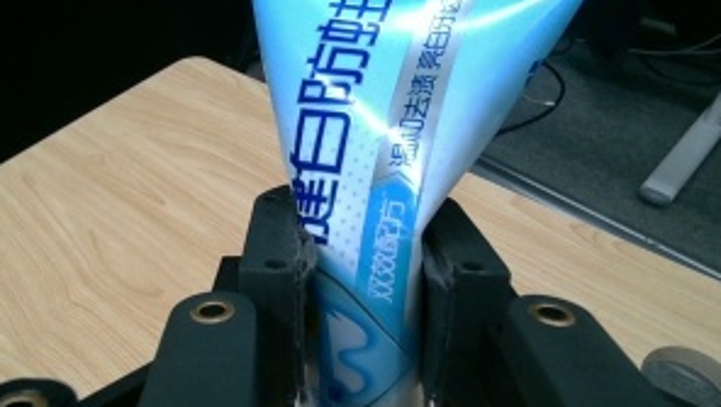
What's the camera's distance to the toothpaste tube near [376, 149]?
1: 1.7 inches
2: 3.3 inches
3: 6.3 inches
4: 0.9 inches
2
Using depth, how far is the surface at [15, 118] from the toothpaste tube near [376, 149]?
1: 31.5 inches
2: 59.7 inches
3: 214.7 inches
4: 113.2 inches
1
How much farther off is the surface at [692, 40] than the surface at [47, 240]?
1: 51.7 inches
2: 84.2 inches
1
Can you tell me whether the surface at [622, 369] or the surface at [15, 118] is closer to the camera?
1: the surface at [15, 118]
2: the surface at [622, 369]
2
